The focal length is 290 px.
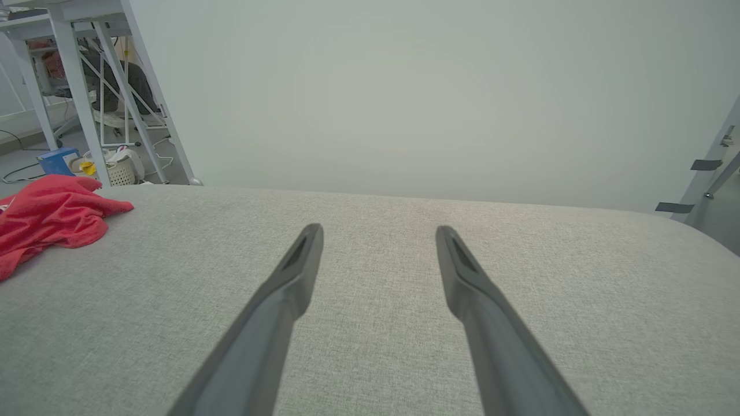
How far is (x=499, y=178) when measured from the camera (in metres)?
0.547

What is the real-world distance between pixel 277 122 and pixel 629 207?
711mm

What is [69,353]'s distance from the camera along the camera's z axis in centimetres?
21.4

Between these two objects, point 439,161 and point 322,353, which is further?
point 439,161

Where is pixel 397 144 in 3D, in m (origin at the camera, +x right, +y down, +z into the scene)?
(0.058, -0.124, 0.568)

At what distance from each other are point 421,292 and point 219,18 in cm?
61.7

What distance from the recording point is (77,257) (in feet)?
1.032

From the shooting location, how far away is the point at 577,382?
0.612ft

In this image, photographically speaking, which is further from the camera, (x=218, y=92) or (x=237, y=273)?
(x=218, y=92)

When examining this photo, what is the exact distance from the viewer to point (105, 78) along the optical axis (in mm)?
1760

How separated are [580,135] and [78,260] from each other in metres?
0.731

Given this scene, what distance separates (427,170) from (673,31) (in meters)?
0.409

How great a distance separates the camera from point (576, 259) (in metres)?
0.288

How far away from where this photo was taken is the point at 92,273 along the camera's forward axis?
29.1 cm

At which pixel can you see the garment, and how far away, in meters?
(51, 219), 0.322 meters

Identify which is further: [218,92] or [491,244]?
[218,92]

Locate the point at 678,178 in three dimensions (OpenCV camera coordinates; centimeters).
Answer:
(53.0, -4.8, 46.1)

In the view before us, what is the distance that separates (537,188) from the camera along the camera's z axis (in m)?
0.537
